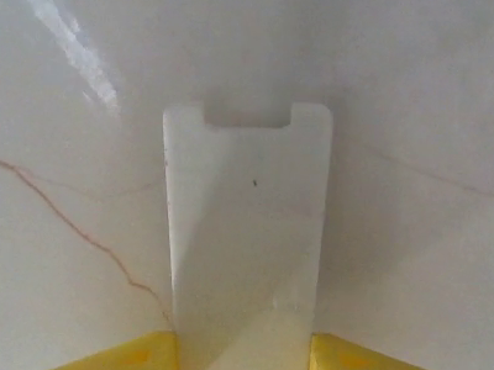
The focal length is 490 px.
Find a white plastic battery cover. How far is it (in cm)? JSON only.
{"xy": [245, 186], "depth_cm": 8.0}
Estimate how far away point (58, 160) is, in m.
0.082
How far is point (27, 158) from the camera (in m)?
0.082
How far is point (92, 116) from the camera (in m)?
0.079
